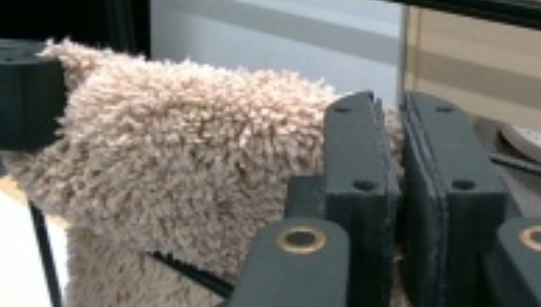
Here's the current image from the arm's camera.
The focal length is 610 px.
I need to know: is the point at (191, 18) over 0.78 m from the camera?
Yes.
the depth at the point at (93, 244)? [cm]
Around 16.9 cm.
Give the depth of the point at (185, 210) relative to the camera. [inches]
Around 6.1 in.
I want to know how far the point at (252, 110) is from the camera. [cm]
Around 13.6 cm.
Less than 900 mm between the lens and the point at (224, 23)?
No.
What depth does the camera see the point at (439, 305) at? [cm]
Around 8.1 cm.
